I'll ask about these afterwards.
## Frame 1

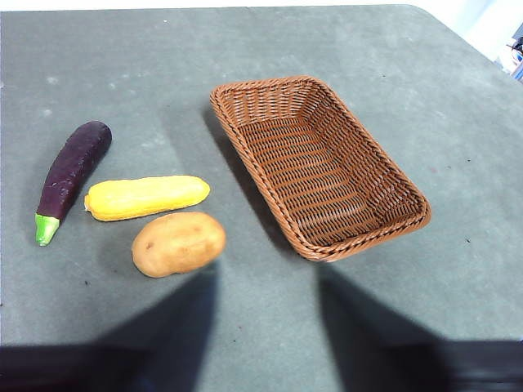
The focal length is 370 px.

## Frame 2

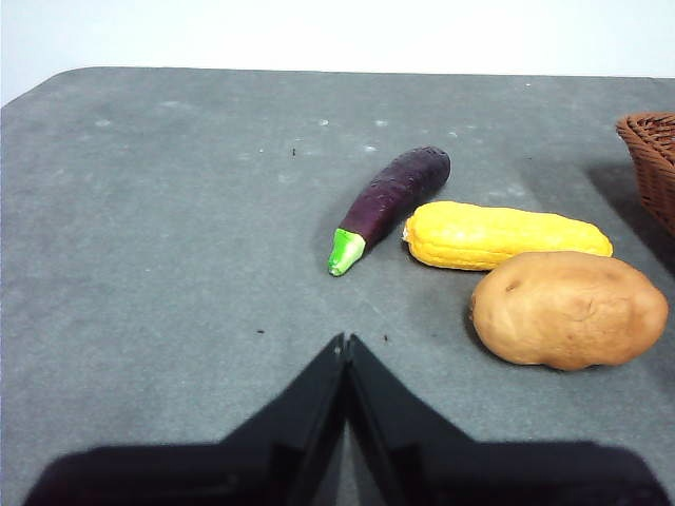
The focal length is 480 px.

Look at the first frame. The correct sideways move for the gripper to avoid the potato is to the right.
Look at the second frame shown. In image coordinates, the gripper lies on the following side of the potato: left.
